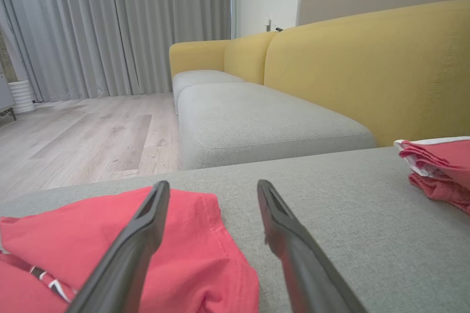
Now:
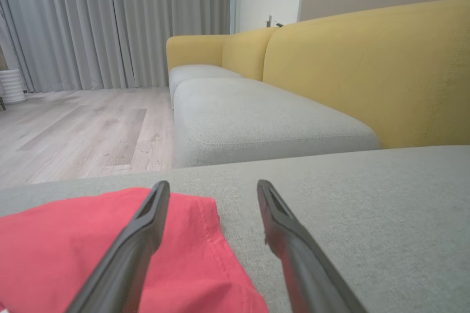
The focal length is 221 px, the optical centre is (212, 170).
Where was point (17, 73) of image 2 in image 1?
[26, 84]
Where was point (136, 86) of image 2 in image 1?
[141, 92]
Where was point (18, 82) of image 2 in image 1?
[28, 93]
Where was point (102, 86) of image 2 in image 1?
[108, 93]
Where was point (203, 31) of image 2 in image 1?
[204, 36]
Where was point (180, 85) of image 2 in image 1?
[183, 91]
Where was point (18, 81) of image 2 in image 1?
[28, 92]
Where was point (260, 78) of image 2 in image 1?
[262, 82]
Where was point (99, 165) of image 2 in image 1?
[108, 170]
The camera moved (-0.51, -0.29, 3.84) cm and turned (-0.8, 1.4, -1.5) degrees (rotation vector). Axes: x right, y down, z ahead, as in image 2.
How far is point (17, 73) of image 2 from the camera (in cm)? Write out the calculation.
In image 1: (26, 84)
Lens distortion: too large to triangulate
Depth by eye ≈ 231.0 cm
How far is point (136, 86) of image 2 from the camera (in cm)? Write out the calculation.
In image 1: (141, 92)
Lens distortion: small
Without the rotation = (141, 92) rotated by (0.8, -1.4, 1.5) degrees = (137, 86)
Disparity in x = 137 − 136 = 1 px, too small to triangulate
Depth by eye ≈ 323.6 cm
